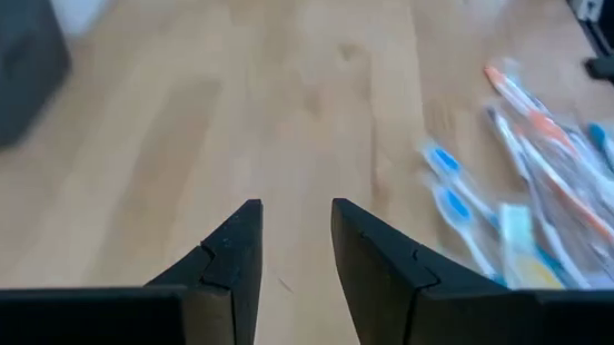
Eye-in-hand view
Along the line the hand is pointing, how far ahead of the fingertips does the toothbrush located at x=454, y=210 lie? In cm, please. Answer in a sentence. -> The remaining forward travel before the fingers are even with the toothbrush located at x=454, y=210 is 12.3 cm.
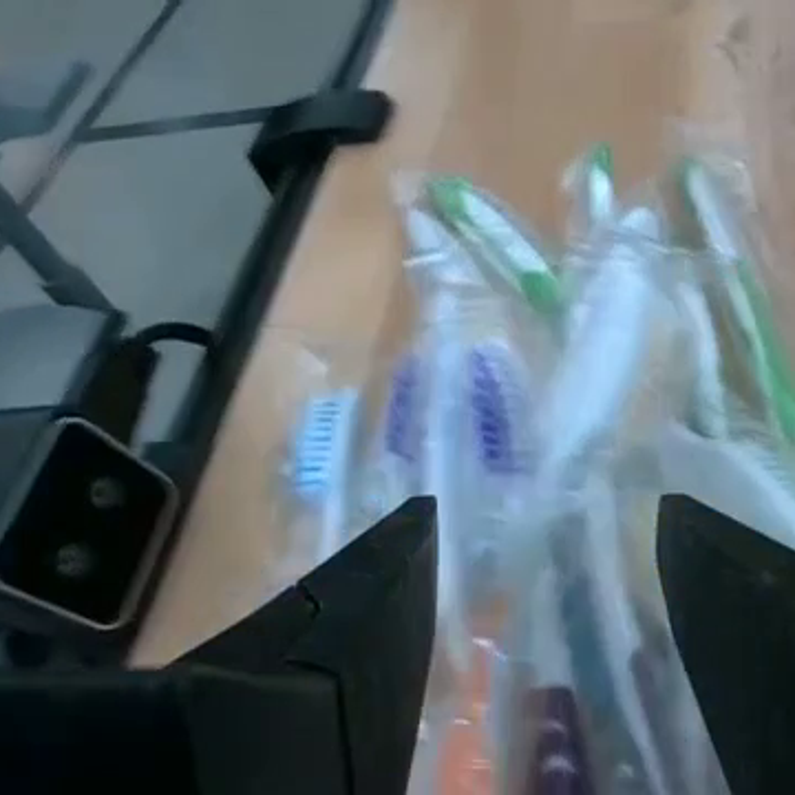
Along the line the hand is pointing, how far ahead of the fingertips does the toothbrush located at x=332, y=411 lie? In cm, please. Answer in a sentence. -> The remaining forward travel before the fingers are even with the toothbrush located at x=332, y=411 is 7.4 cm.
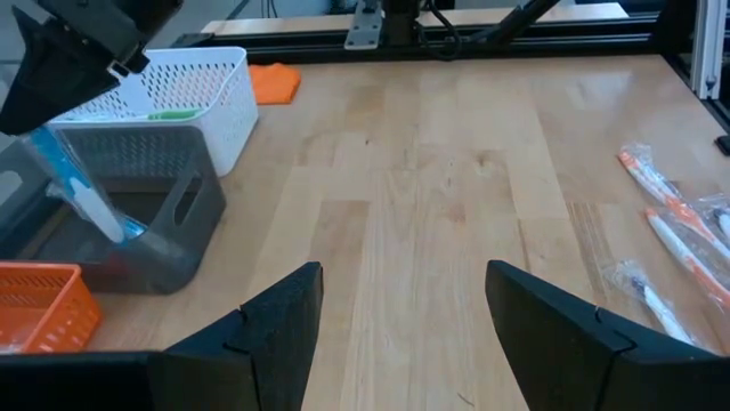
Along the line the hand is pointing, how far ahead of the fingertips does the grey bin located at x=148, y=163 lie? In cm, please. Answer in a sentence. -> The remaining forward travel before the fingers are even with the grey bin located at x=148, y=163 is 28.5 cm.
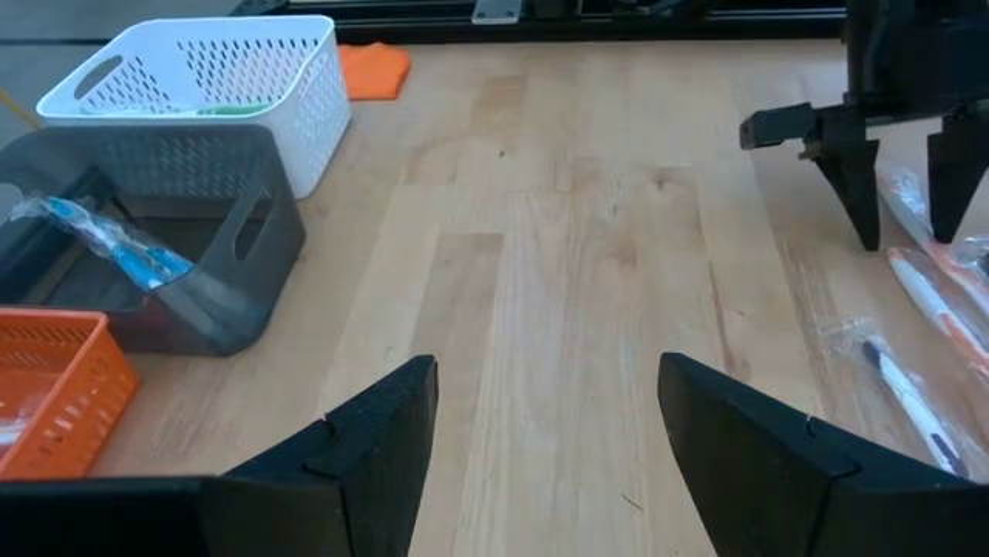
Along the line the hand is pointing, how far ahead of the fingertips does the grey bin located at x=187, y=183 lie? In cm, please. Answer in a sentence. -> The remaining forward travel before the fingers are even with the grey bin located at x=187, y=183 is 29.0 cm.
